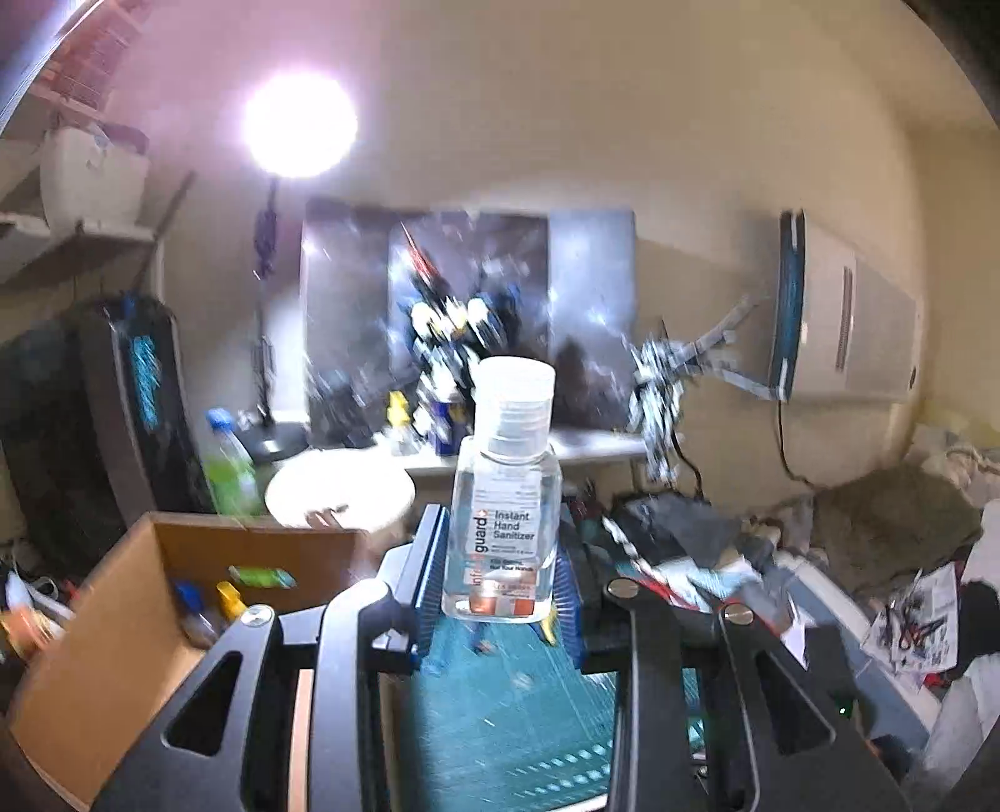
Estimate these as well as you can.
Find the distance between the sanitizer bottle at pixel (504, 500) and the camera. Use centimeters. about 9.1cm
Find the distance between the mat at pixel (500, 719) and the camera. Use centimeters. about 28.4cm
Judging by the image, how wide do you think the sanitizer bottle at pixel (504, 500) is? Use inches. about 1.0in
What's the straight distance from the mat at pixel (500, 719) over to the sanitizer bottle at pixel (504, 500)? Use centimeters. about 32.6cm
